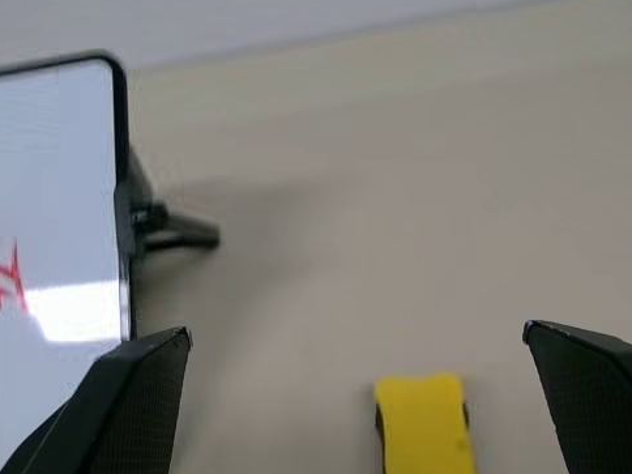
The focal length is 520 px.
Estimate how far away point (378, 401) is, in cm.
21.1
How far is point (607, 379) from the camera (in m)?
0.076
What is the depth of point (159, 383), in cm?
8.4
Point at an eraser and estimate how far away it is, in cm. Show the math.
Pixel: (432, 464)
Edges: (383, 471), (476, 466)
Span in pixels = √((476 - 383)² + (471 - 466)²) = 93 px
Actual span ≈ 3.4 cm
Depth = focal length · actual span / span in pixels = 520 · 3.4 / 93 = 19.0 cm
